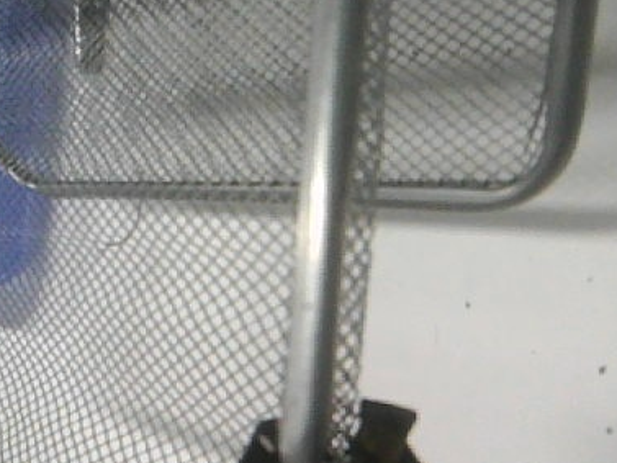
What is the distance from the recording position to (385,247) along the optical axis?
24.3 centimetres

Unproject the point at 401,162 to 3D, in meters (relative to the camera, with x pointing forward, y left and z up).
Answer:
(0.240, -0.028, 0.020)

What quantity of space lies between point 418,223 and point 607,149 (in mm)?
58

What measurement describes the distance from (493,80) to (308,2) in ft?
0.33

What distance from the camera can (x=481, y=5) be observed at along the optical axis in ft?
0.74

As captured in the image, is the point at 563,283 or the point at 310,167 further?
the point at 563,283

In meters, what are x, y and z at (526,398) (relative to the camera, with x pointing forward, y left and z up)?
(0.207, -0.056, -0.043)

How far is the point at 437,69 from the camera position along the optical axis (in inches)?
9.27

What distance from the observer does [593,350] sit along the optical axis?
7.76 inches

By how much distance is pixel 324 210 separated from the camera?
0.09m

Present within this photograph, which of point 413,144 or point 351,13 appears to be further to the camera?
point 413,144

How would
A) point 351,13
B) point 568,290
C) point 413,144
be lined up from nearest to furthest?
point 351,13 → point 568,290 → point 413,144

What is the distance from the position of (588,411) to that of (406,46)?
11.6 cm

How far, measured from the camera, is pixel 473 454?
0.22 m

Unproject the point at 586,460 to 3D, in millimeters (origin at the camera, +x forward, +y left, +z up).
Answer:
(196, -68, -56)

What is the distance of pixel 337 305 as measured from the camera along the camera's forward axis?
10.6 centimetres

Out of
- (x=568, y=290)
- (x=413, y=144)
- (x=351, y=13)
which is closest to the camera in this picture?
(x=351, y=13)

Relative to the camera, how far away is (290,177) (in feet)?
0.94

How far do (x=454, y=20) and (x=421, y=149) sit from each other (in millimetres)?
37

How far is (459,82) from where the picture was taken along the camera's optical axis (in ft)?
0.76

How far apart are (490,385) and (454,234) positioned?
4.3 cm

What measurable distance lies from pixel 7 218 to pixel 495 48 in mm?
223
